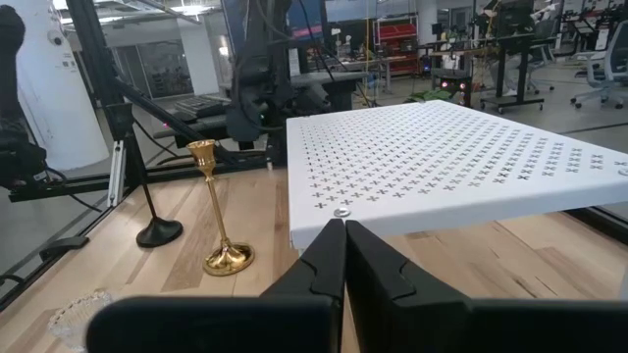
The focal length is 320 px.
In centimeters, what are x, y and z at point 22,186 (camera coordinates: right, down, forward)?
(-69.3, 1.8, 74.3)

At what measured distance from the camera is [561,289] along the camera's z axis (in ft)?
1.025

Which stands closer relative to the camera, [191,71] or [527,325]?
[527,325]

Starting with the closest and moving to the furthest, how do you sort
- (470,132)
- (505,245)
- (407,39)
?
1. (470,132)
2. (505,245)
3. (407,39)

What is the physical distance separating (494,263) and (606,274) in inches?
4.05

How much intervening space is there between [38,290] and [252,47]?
1.567 ft

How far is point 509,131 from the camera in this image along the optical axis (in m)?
0.287

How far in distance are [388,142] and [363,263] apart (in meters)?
0.236

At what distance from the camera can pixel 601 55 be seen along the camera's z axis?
12.475 ft

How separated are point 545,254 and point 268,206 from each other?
1.332 ft

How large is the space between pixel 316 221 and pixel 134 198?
2.098 ft

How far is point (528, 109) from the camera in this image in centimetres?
428.9

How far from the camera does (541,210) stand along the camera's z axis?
6.85 inches

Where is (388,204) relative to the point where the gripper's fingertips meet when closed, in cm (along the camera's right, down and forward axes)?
(3.1, -0.4, 7.0)

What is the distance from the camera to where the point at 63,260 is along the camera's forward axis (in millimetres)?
475

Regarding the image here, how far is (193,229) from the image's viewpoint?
517 millimetres

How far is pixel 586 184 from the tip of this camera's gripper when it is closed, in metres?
0.160

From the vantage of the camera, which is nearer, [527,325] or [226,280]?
[527,325]

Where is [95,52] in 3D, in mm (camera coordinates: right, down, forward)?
(-458, -265, 656)

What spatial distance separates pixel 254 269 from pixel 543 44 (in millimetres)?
4737

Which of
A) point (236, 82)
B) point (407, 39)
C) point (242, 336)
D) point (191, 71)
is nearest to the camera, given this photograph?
point (242, 336)

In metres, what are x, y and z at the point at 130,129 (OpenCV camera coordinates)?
(-0.430, -0.115, 0.733)

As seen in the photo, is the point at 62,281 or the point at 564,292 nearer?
the point at 564,292

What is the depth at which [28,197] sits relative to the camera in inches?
29.53

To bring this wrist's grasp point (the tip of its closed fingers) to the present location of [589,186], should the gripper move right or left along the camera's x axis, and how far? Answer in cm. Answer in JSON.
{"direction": "right", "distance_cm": 14.3}

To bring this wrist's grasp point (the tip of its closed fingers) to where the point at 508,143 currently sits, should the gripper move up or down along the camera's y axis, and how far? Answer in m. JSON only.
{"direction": "up", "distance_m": 0.048}

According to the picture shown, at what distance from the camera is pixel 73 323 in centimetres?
23.2
